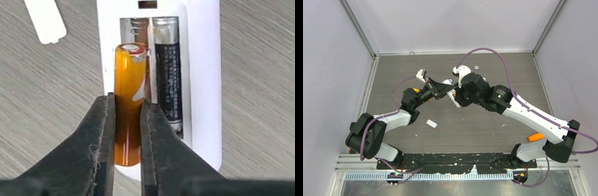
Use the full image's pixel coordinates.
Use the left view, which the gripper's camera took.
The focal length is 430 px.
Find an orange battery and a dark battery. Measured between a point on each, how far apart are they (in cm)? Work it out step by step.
Orange battery: pixel (128, 91), depth ~ 13.7 cm
Dark battery: pixel (169, 75), depth ~ 15.2 cm
Difference across the image ~ 1.5 cm
Depth difference = 15.2 - 13.7 = 1.5 cm
Straight-line distance = sqrt(difference across the image**2 + depth difference**2) = sqrt(1.5**2 + 1.5**2) = 2.1 cm
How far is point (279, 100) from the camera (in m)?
0.387
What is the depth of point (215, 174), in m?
0.084
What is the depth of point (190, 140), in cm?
15.9
